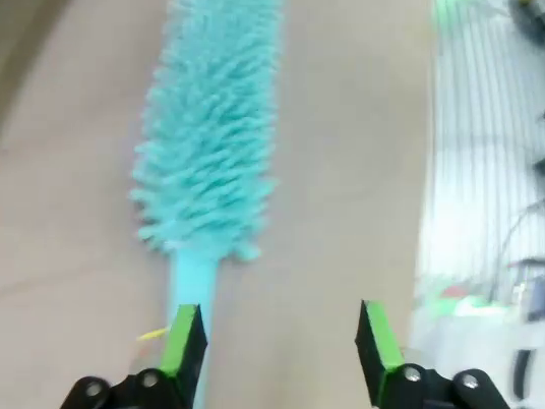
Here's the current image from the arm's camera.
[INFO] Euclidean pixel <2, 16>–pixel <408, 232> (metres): 0.52
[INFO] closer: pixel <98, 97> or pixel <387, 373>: pixel <387, 373>
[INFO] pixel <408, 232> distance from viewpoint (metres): 0.35
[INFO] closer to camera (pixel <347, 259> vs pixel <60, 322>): pixel <60, 322>
